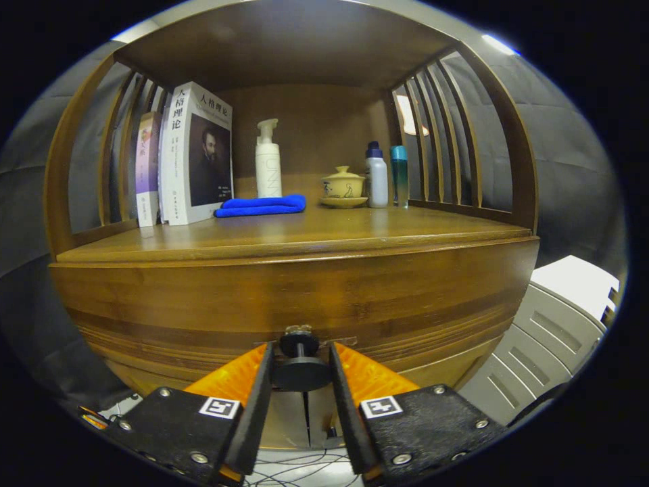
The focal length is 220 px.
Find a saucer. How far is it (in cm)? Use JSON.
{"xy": [334, 201], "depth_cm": 35.8}
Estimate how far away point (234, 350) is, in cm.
14.9
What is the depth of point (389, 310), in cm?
14.6
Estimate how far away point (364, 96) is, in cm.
39.6
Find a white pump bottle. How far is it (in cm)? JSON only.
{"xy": [268, 170], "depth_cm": 34.9}
